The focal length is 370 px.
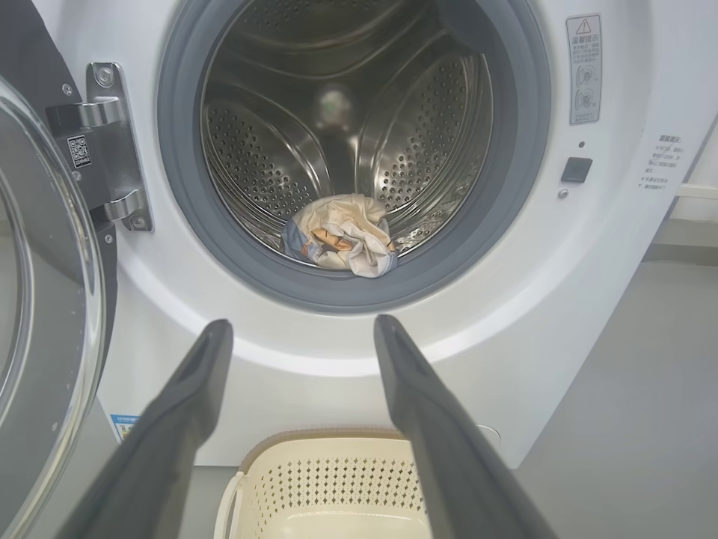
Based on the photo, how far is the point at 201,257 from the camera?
0.378 m

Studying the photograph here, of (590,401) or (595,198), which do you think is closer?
(595,198)

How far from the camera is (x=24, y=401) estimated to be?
0.705ft

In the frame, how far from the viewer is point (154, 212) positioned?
349 millimetres

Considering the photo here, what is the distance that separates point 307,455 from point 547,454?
1.321 feet

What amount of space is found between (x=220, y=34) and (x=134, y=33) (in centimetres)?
6.8

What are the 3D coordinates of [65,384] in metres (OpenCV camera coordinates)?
(-0.181, 0.071, 0.202)

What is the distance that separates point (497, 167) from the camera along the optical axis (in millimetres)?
368

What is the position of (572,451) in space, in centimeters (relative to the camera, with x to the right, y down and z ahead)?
(35.0, 30.0, 63.5)

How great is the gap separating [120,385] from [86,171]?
0.972 feet

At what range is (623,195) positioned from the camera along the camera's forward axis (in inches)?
14.12

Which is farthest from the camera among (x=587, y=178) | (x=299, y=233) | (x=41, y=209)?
(x=299, y=233)

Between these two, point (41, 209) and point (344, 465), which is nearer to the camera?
point (41, 209)

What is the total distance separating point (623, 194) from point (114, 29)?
453 millimetres

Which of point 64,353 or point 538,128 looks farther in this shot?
point 538,128

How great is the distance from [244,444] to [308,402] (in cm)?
13.3

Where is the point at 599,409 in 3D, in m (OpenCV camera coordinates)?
(0.444, 0.261, 0.723)

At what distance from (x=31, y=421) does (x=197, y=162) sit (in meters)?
0.245

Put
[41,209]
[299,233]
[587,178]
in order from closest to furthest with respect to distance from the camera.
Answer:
[41,209] < [587,178] < [299,233]

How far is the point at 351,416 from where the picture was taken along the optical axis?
19.29 inches

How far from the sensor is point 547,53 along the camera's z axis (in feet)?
1.029

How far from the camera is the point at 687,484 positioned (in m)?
0.606

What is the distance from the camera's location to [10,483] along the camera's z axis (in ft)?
0.654
